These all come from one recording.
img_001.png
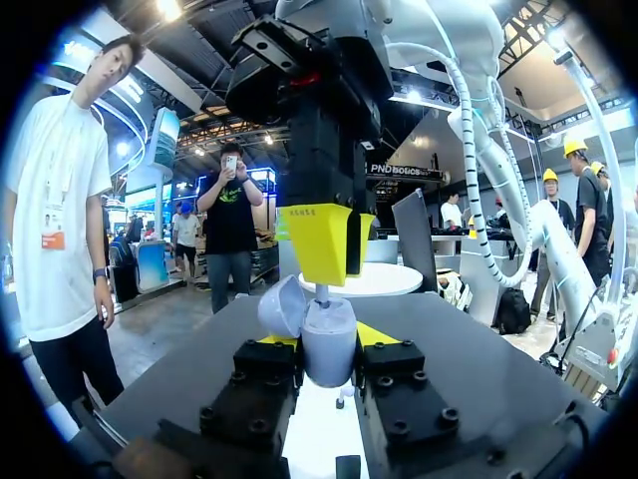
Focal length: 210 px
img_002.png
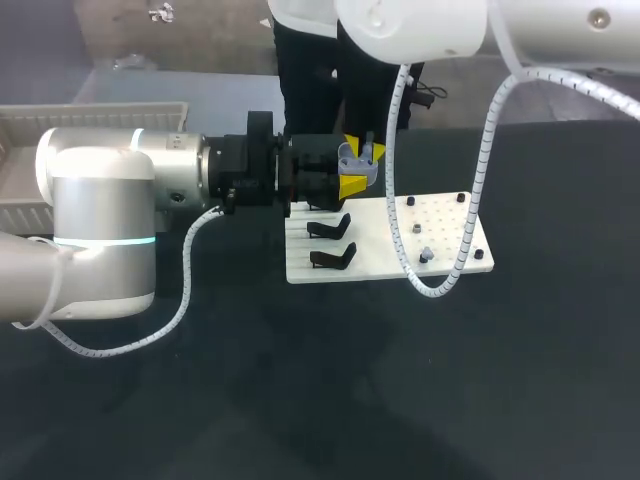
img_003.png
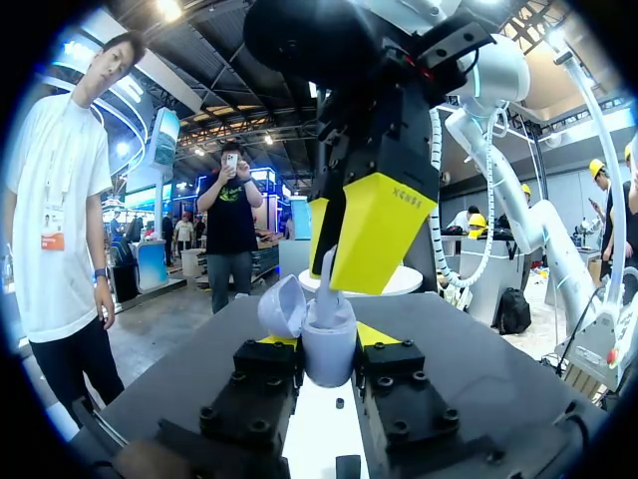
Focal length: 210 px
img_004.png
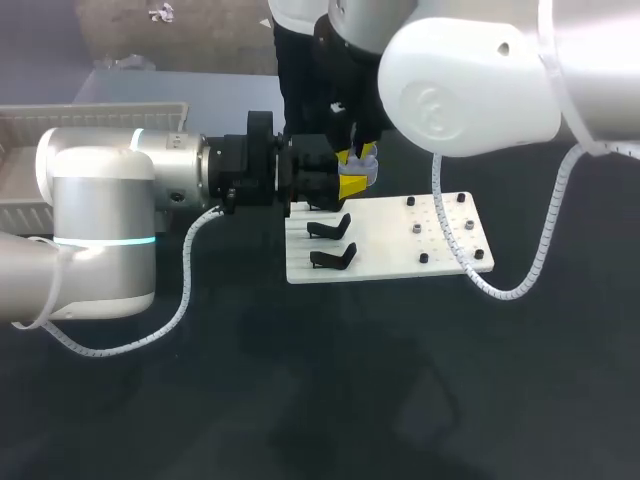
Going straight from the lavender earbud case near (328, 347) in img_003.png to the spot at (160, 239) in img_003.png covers 338.7cm.
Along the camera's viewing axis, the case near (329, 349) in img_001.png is 8.6cm out.
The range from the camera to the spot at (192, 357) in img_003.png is 27.9cm.
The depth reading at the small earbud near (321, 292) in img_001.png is 9.9cm.
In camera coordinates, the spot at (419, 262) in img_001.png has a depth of 109.7cm.
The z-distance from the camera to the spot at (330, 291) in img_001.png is 80.3cm.
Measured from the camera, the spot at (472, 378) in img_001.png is 21.2cm away.
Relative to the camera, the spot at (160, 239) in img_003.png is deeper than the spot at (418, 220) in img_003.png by 232.0cm.
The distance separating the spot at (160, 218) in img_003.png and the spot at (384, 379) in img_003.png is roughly 366.5cm.
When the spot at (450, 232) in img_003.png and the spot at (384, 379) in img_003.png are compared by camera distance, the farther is the spot at (450, 232) in img_003.png.
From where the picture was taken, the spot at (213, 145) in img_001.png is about 512.5cm away.
